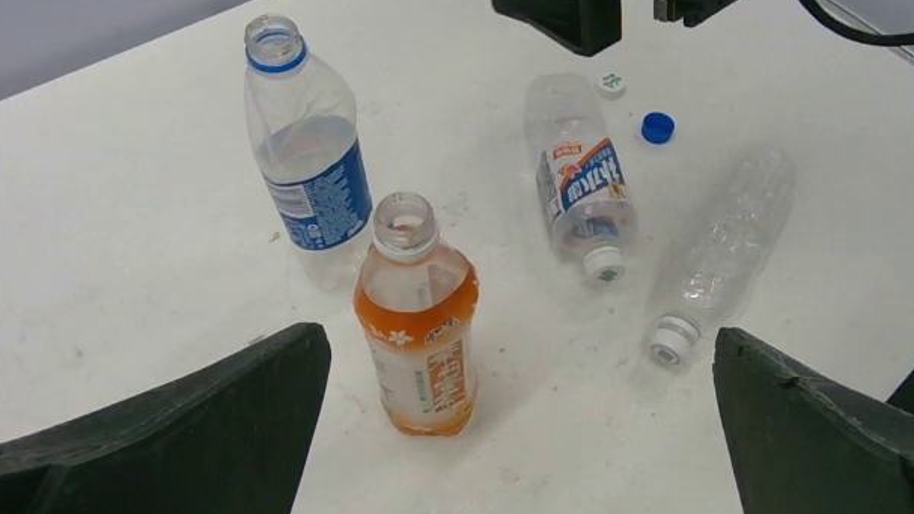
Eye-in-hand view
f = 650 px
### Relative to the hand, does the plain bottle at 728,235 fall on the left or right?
Right

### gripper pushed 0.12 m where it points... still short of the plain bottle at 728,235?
Yes

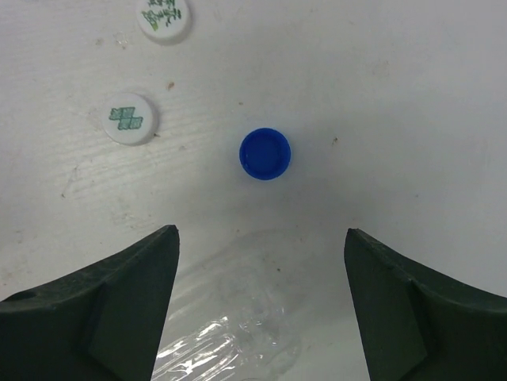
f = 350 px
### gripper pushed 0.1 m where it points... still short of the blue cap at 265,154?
No

